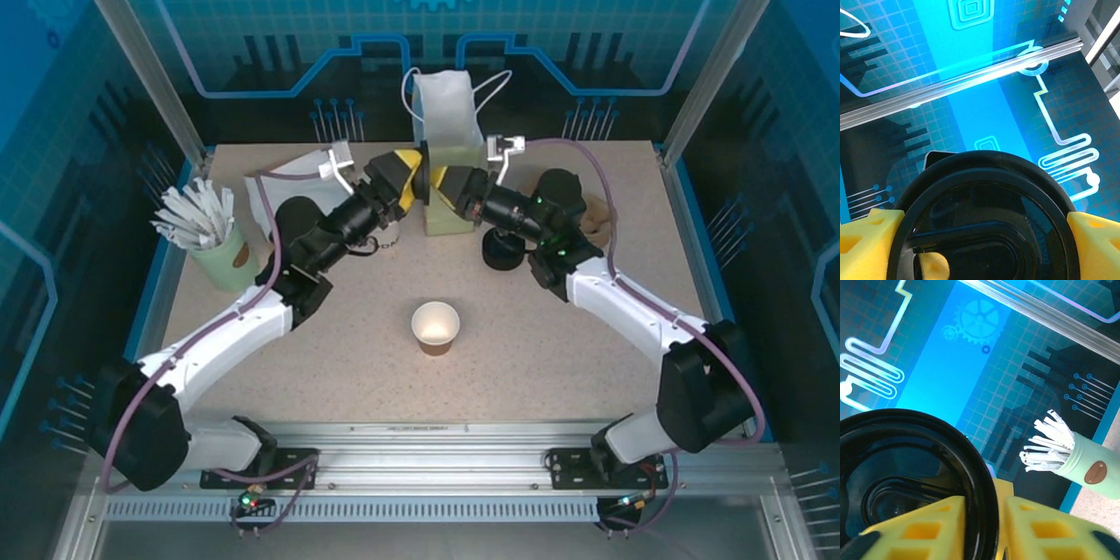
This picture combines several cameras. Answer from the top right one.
Q: lateral delta fingertips to the lid @ (983,198)
Roughly is fine. Reply in plain English.
A: For the fingers to line up with the lid @ (983,198), the hand should shift 1 millimeter to the left.
Q: wrist camera vertical offset from the gripper axis to the lid @ (983,198)
Roughly is fine. Reply in plain English.
A: Aligning the fingers with the lid @ (983,198), as seen in the wrist camera, takes a vertical move of 11 millimeters up.
